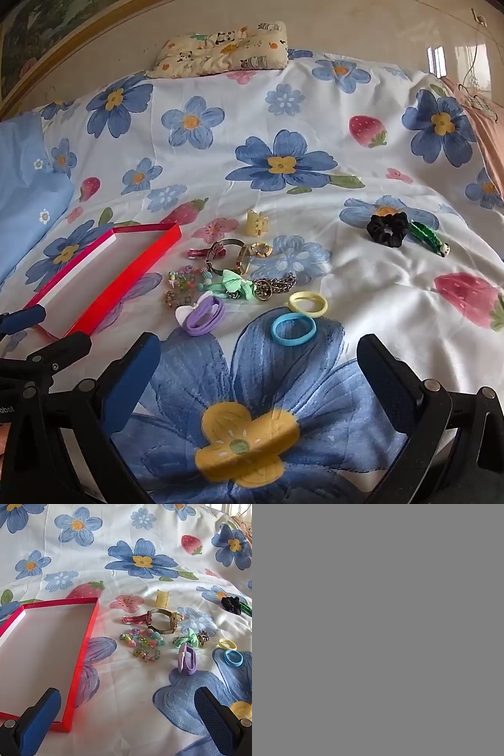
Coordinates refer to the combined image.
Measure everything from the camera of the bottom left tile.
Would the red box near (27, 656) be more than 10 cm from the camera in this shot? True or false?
True
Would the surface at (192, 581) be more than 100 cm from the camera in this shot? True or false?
False
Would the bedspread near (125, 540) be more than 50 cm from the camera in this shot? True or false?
True
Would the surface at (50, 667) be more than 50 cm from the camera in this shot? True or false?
False
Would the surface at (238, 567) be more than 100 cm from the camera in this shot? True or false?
False
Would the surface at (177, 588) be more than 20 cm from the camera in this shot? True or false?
True
